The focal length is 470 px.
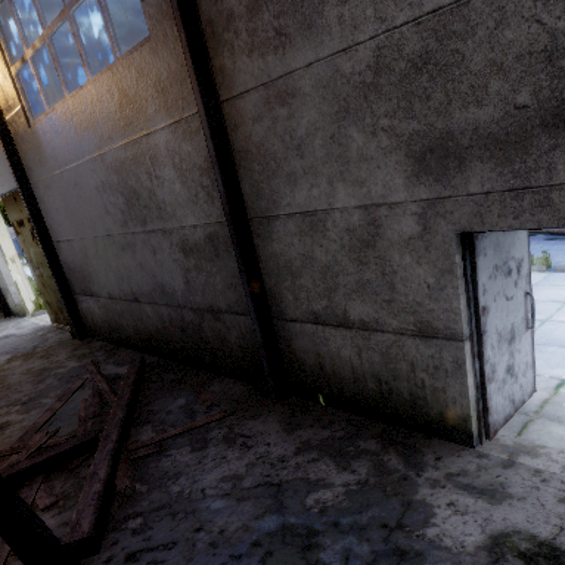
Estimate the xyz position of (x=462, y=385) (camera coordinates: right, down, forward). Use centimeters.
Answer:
(177, 101, 434)

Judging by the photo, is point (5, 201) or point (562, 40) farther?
point (5, 201)

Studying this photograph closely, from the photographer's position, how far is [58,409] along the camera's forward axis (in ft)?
26.7

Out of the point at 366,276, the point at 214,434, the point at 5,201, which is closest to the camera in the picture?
the point at 366,276

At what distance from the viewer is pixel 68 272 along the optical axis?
12.3 meters

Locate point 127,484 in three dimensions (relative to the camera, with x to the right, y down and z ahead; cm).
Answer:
(-170, 227, 525)

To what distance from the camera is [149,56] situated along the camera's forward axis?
676 centimetres

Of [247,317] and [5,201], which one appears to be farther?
[5,201]

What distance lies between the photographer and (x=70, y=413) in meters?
7.93

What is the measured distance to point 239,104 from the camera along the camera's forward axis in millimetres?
5672

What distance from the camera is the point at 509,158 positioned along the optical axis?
3.50 meters

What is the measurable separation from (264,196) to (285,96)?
115cm

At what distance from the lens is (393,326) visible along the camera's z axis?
4819 millimetres

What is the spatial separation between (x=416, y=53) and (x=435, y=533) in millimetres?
3835

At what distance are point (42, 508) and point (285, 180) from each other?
4.46 metres

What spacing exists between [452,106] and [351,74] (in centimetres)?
106

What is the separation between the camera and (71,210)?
10.7 m

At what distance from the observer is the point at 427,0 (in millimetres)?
3709

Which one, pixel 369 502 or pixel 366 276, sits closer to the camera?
pixel 369 502

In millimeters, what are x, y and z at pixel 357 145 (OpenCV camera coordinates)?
(735, -1253, 4556)

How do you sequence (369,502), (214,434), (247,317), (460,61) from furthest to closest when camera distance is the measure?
(247,317) → (214,434) → (369,502) → (460,61)

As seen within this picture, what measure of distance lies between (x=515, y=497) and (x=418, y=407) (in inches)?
55.5

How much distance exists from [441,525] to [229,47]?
17.2ft
